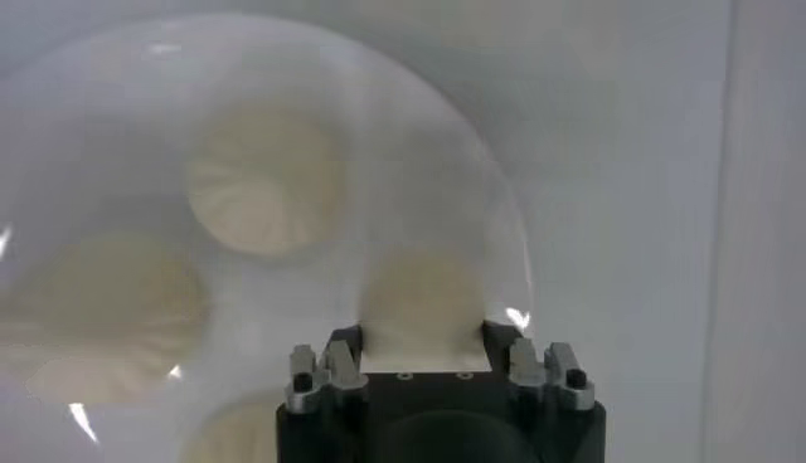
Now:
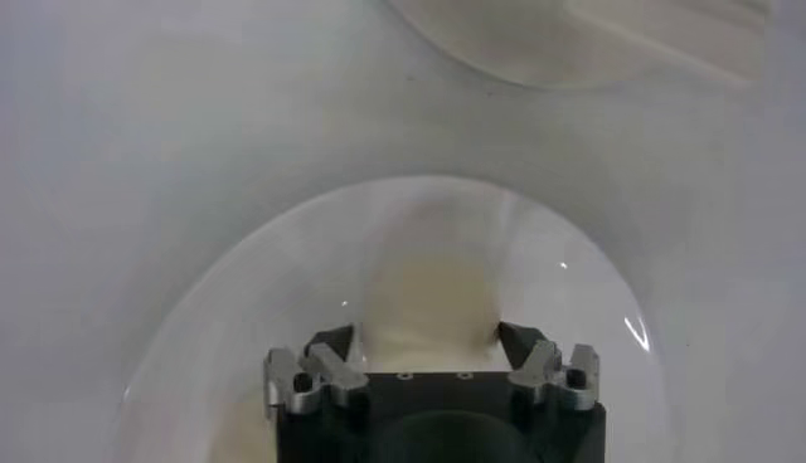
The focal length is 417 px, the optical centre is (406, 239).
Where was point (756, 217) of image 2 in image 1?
[639, 101]
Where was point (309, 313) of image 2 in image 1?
[129, 165]
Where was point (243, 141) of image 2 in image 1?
out of view
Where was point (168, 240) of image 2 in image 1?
out of view
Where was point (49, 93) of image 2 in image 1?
out of view
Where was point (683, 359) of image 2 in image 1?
[561, 241]
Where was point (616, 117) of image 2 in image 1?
out of view
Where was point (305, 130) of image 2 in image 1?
out of view
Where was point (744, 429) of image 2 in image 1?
[627, 315]
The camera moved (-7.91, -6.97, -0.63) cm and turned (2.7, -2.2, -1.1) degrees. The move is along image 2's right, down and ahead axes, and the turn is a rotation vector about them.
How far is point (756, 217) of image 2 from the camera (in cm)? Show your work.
Same point in image 1: (639, 101)
Lens distortion: small
Corrected for the turn = (639, 101) rotated by (-2.7, 2.2, 1.1) degrees = (659, 124)
Parallax in x = 659 - 756 = -97 px
Pixels from centre = 659 - 406 = 253 px
Depth = (focal length · move right - pixels from centre · move ahead) / parallax = (417 · (-7.91) - 253 · (-0.63)) / (-97) = (-3298.47 - (-159.39)) / (-97) = -3139.08 / (-97) = 32.4 cm
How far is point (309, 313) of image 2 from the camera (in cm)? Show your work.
Same point in image 1: (129, 165)
Lens distortion: small
Corrected for the turn = (129, 165) rotated by (-2.7, 2.2, 1.1) degrees = (155, 182)
Parallax in x = 155 - 309 = -154 px
Pixels from centre = 155 - 406 = -251 px
Depth = (focal length · move right - pixels from centre · move ahead) / parallax = (417 · (-7.91) - (-251) · (-0.63)) / (-154) = (-3298.47 - 158.13) / (-154) = -3456.6 / (-154) = 22.4 cm
